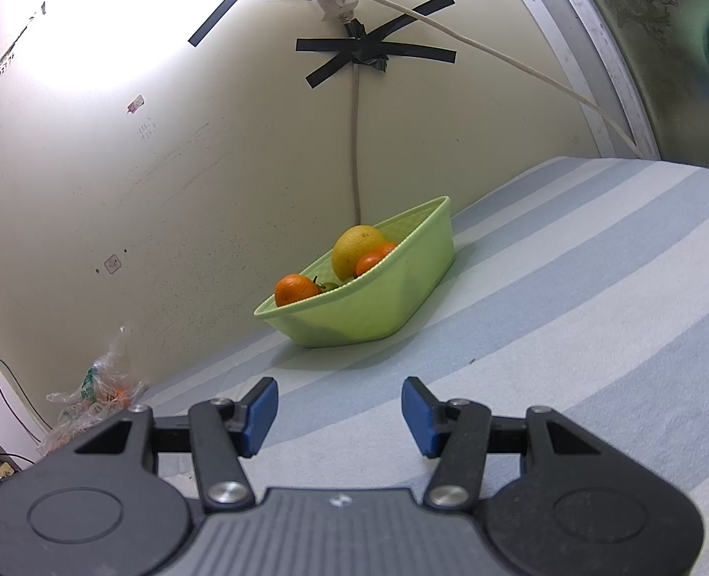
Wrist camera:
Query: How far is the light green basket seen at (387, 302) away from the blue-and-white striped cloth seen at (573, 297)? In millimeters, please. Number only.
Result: 128
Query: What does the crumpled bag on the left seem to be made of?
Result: It seems to be made of clear plastic.
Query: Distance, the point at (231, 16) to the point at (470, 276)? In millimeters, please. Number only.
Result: 466
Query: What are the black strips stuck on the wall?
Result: Pieces of black tape
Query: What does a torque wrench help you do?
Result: It helps you tighten a bolt to a set torque.
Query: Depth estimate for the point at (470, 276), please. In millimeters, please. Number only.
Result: 294
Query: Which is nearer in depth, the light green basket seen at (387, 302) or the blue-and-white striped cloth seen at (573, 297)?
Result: blue-and-white striped cloth
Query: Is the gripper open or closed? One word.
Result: Open
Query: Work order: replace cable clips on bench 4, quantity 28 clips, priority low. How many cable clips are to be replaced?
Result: 28 clips
